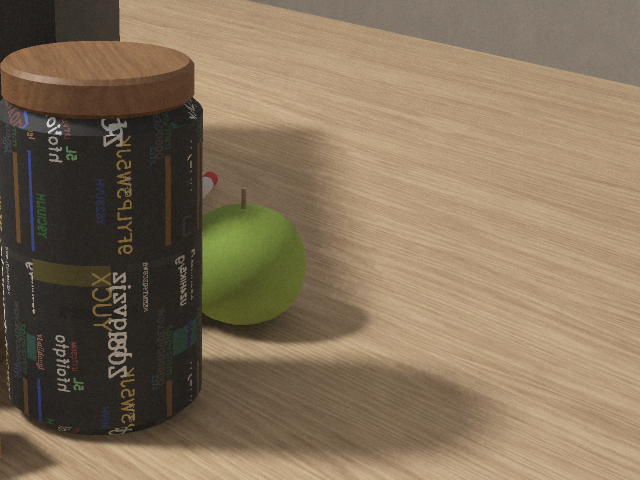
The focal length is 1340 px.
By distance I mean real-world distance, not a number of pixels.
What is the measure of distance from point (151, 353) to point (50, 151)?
9.1cm

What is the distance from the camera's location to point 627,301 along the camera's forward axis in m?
0.696

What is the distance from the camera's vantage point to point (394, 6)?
4447 mm

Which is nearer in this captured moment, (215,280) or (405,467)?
(405,467)

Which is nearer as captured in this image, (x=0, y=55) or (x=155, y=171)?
(x=155, y=171)

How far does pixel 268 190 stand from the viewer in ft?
2.804

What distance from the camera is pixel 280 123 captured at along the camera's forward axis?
3.321 feet

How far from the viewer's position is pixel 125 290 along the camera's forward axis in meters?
0.516

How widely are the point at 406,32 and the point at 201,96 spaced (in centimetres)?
339.9

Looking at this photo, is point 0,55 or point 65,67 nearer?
point 65,67

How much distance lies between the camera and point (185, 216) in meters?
0.526

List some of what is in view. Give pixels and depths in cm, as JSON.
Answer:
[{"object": "jar", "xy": [101, 234], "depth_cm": 50.6}]

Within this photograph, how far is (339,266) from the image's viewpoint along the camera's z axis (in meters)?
0.731

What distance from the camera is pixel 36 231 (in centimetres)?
51.0

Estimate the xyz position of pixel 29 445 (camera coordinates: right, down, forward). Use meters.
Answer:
(-0.115, 0.082, 0.531)

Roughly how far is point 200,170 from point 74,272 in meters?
0.065

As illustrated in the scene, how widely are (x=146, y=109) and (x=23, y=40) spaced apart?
11.6cm

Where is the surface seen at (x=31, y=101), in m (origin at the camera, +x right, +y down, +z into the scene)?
(-0.107, -0.051, 0.497)
